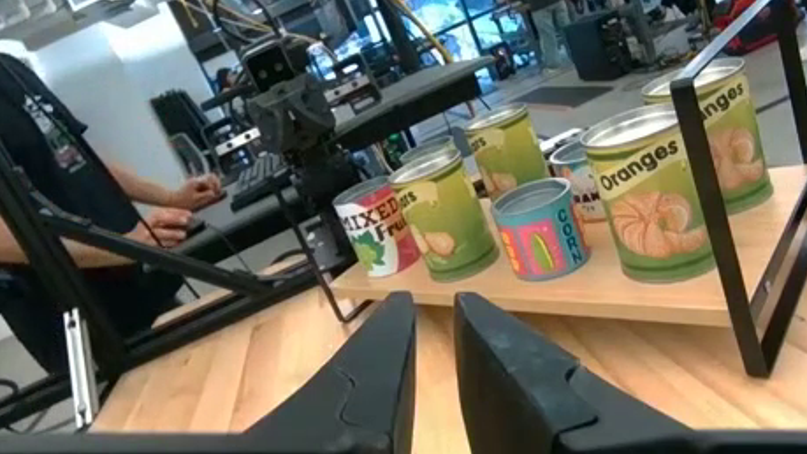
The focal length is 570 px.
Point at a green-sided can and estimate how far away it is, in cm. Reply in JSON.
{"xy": [438, 201], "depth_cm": 47.8}
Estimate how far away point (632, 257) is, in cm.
38.4
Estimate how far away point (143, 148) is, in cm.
520.6
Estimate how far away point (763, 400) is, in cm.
31.1
